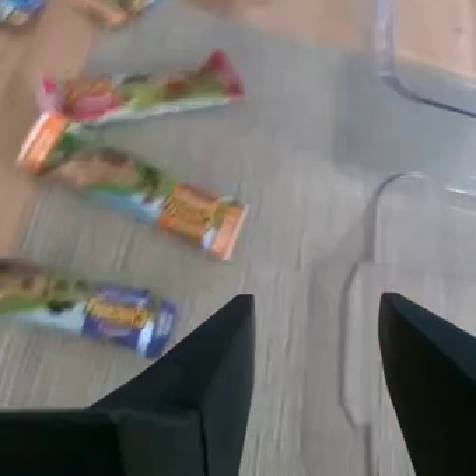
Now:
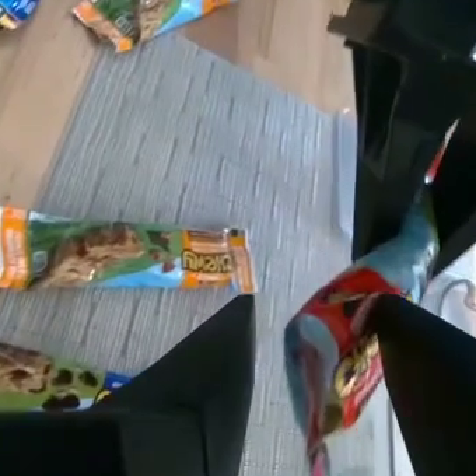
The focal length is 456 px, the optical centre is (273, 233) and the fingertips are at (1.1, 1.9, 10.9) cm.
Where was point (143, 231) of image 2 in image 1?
[142, 166]
